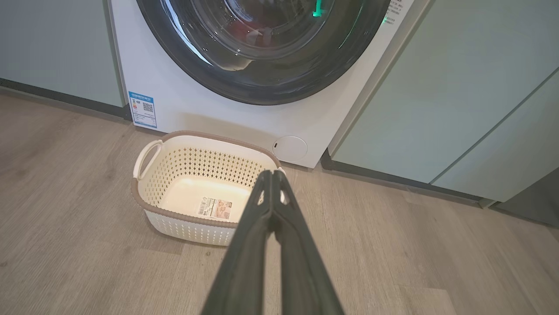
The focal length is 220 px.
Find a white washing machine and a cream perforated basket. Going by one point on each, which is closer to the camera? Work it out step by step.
White washing machine: at (245, 70), depth ≈ 50.2 cm
Cream perforated basket: at (193, 185), depth ≈ 59.7 cm
Depths: 50.2 < 59.7
Answer: white washing machine
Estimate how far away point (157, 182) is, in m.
0.504
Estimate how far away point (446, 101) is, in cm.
56.0
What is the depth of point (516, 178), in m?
0.766
